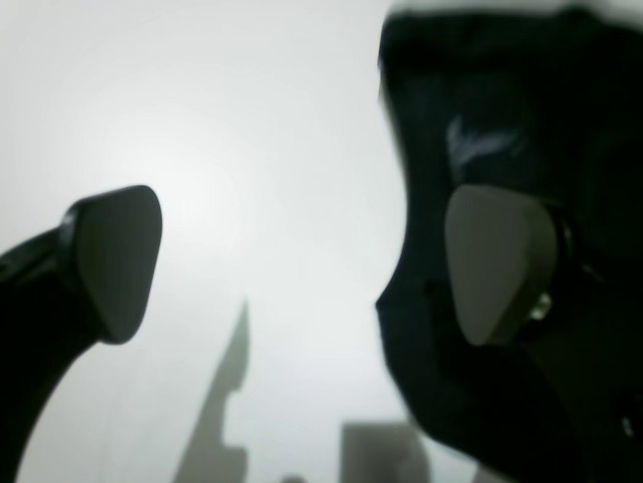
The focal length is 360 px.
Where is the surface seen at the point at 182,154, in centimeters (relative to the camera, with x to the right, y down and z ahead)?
(-8.4, -5.2, 21.9)

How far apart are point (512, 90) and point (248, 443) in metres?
0.227

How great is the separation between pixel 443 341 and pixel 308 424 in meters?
0.073

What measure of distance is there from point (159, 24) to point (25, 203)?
15.2 cm

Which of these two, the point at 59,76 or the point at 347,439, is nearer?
the point at 347,439

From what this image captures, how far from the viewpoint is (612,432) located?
5.6 centimetres

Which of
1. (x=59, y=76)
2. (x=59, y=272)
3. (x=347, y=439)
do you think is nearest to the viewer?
(x=59, y=272)

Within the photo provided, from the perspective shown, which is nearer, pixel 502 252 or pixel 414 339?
pixel 502 252

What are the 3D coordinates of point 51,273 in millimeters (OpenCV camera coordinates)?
(-46, 5, 60)

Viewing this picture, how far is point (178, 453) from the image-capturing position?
167 millimetres

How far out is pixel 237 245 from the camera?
19.8cm

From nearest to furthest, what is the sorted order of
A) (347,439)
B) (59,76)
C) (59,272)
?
(59,272)
(347,439)
(59,76)

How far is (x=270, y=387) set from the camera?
6.81 inches

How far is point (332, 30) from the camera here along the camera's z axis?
237mm

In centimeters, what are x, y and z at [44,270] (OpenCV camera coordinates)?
(-4.6, 0.5, 5.9)

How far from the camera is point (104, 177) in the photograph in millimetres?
219

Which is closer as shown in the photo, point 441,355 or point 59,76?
point 441,355

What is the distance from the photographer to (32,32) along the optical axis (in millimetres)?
271

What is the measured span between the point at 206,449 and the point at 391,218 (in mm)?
143

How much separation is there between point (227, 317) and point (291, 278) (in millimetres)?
38

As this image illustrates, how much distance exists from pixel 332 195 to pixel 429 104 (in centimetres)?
7.6

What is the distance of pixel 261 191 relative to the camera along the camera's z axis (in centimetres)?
20.7

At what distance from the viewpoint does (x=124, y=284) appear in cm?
7.6
